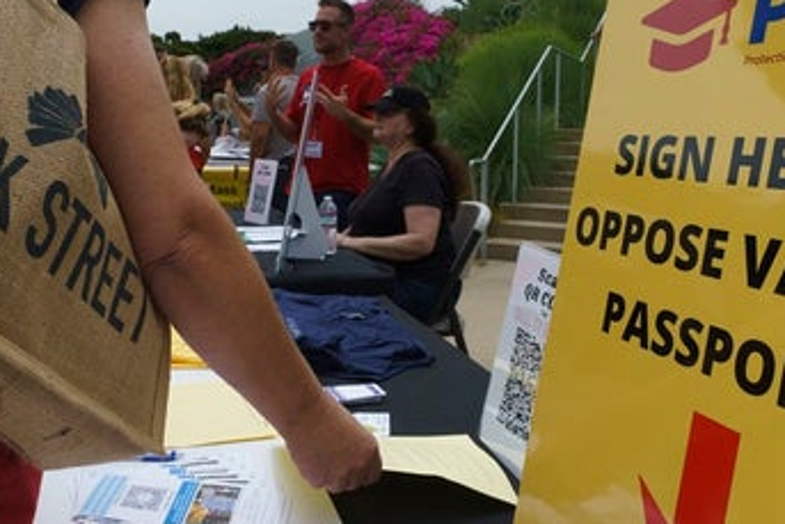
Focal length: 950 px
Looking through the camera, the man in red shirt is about 11.8 feet away.
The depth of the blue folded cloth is 6.1 feet.
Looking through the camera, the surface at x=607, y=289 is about 3.5 feet away.
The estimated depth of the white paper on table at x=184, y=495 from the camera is 4.2 feet.
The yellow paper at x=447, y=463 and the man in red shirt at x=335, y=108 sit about 8.0 feet from each other.
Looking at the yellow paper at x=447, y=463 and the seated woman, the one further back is the seated woman.
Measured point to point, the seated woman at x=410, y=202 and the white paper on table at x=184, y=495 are 6.0 feet apart.
